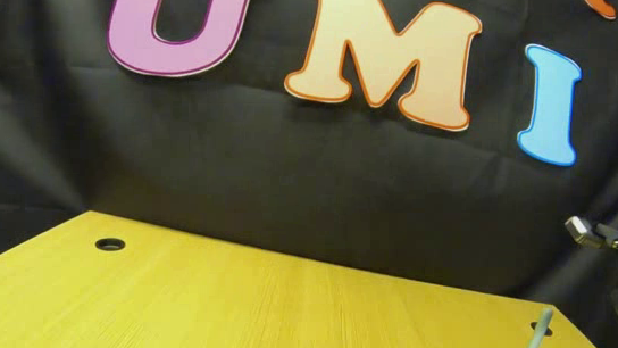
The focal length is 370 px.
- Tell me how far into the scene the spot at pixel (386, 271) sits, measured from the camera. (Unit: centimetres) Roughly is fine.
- 70 centimetres.
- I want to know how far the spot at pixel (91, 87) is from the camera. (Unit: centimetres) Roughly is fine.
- 60 centimetres.
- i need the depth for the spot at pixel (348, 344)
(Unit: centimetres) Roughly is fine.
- 41 centimetres.
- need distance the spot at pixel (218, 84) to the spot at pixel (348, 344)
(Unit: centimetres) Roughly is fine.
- 52 centimetres.
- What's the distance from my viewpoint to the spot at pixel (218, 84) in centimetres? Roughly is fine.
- 62 centimetres.
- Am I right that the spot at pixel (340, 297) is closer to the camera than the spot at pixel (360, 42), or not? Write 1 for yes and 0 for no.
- 1
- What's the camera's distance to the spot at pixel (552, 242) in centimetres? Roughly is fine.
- 69 centimetres.
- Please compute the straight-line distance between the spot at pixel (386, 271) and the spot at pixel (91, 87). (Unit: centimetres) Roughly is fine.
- 72 centimetres.
